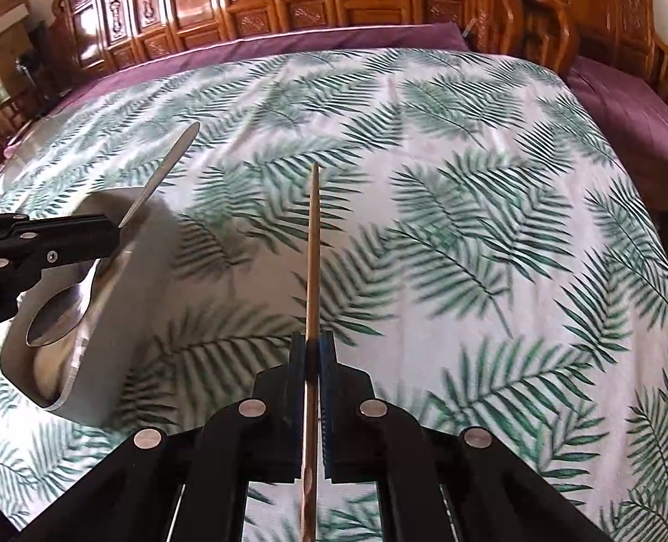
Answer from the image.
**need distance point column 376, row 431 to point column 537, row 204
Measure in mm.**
~285 millimetres

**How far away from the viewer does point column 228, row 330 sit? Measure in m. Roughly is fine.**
~0.24 metres

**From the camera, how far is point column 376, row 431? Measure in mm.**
~77 millimetres

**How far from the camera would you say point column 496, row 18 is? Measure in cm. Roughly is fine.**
~55 centimetres

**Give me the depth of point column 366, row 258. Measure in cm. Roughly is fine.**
~26 centimetres

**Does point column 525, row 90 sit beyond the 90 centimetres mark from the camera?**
nope

